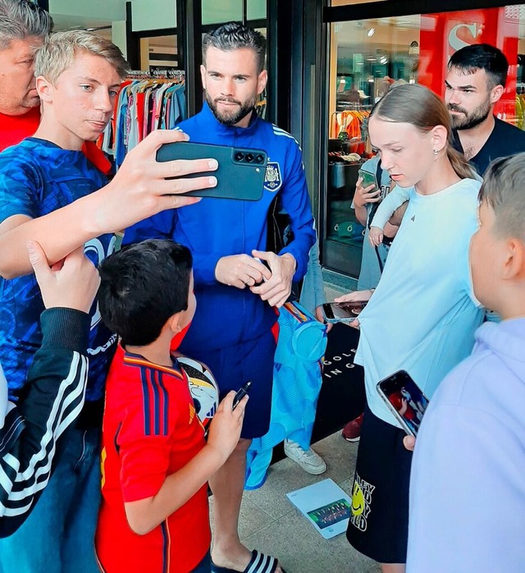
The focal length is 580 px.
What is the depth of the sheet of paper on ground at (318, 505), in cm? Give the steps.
Edge pixels: (303, 487), (345, 532)
True size ≈ 23.8 cm
Size in pixels = √((345 - 303)² + (532 - 487)²) = 62 px
Distance = focal length × true size / size in pixels = 580 × 23.8 / 62 = 222.6 cm
